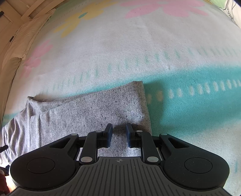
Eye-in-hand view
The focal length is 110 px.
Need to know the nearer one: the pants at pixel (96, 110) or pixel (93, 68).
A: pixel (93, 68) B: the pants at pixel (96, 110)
B: the pants at pixel (96, 110)
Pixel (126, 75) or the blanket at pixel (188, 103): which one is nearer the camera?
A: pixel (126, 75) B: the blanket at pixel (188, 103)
B: the blanket at pixel (188, 103)
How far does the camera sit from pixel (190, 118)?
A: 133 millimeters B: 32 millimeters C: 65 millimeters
A: 133 millimeters
